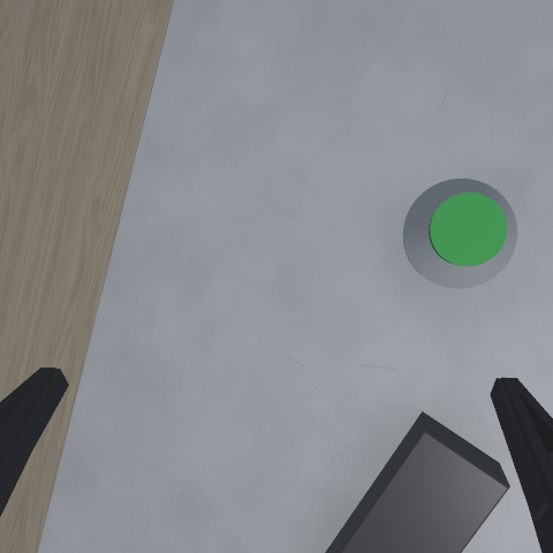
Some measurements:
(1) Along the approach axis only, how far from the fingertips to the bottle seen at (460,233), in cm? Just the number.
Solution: 8.6
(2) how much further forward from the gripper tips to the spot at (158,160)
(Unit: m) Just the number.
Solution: 0.236
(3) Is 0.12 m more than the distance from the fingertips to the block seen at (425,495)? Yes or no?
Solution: No
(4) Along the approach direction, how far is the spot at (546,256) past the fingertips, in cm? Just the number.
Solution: 15.9
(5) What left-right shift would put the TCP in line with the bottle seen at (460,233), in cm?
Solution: 6.6 to the right
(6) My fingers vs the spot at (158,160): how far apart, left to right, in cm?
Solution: 10.9 to the left
